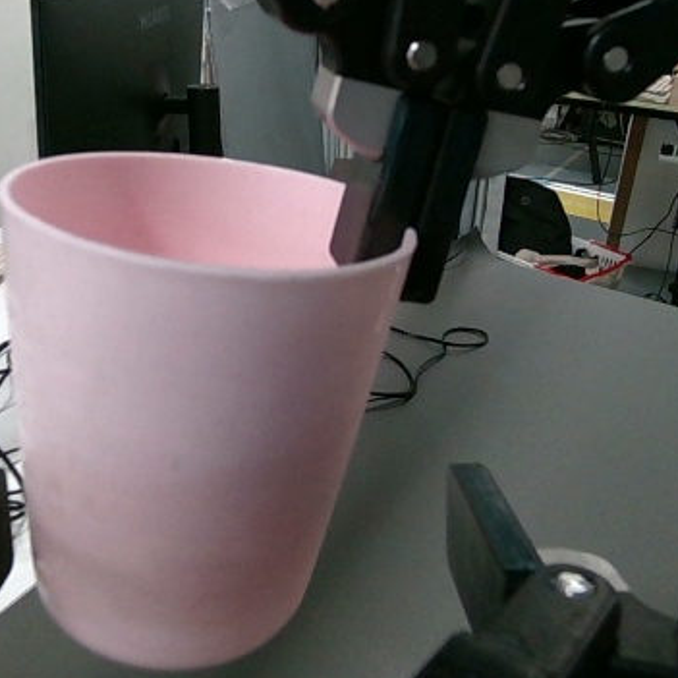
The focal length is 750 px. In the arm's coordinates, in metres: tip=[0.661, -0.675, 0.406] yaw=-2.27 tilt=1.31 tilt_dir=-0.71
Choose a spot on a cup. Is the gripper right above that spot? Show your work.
Cup: at (197, 456)
Where the gripper would land: (231, 532)
Error right in the image ≈ -0.006 m
Error up in the image ≈ -0.007 m, after correcting for the viewing angle (in raw pixels, the point is above the landing spot)
Image right, in the arm's axes = (cos(yaw), sin(yaw)) = (cos(-2.27), sin(-2.27)) = (-0.644, -0.765)
Image up, in the arm's axes = (-sin(yaw), cos(yaw)) = (0.765, -0.644)
Move = error right · image right + error up · image up = -0.006 · (-0.644, -0.765) + (-0.007) · (0.765, -0.644) = (-0.001, 0.009) m
New position = tip + move = (0.661, -0.675) + (-0.001, 0.009) = (0.660, -0.666) m
Distance to move = √((-0.001)² + 0.009²) = 0.009 m
Lined up (within 0.02 m)? 0.009 < 0.02, so yes
